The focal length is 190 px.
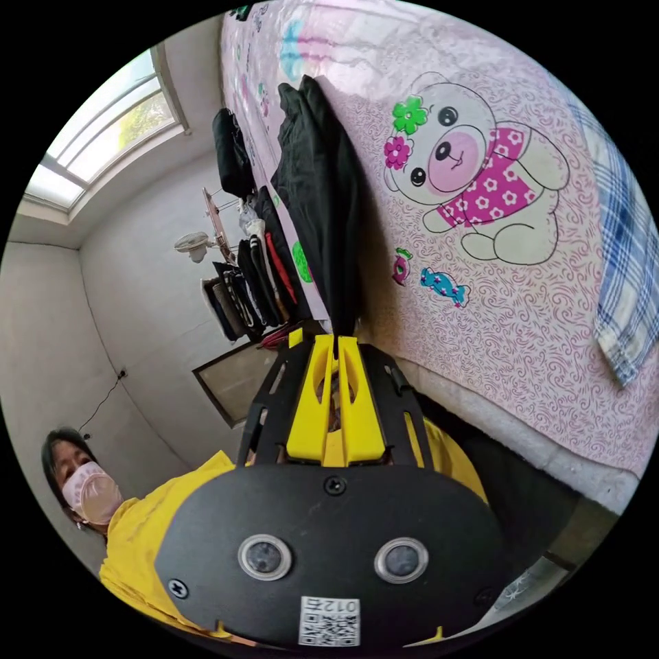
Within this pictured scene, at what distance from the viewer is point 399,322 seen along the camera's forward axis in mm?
220

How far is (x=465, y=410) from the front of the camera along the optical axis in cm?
16.2

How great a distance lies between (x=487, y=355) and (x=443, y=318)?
50 millimetres

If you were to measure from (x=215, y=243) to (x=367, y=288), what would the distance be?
126.4 cm

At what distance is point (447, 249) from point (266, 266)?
66.5 centimetres

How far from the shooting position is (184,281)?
61.51 inches

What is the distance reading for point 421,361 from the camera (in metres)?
0.209

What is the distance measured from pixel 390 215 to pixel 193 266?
81.94 inches

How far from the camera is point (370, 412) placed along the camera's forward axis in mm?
71

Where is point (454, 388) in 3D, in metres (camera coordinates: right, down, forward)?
(0.126, 0.055, 0.170)

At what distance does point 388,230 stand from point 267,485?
0.206 m

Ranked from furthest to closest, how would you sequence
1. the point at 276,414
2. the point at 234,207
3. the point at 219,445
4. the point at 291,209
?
the point at 219,445 → the point at 234,207 → the point at 291,209 → the point at 276,414

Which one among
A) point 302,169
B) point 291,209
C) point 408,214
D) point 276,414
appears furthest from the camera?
point 291,209

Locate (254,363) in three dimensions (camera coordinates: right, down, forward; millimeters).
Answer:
(-854, 315, 2032)

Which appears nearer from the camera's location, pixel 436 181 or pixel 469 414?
pixel 436 181

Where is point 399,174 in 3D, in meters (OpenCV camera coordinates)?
(0.057, -0.133, 0.121)

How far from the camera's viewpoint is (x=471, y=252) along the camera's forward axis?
0.101 m

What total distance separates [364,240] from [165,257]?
7.238ft

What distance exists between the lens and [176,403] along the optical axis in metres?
1.775

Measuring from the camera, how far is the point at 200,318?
170.7cm

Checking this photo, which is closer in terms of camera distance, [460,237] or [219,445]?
[460,237]

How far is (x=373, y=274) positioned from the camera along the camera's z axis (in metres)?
0.227

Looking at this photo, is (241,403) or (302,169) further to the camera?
(241,403)
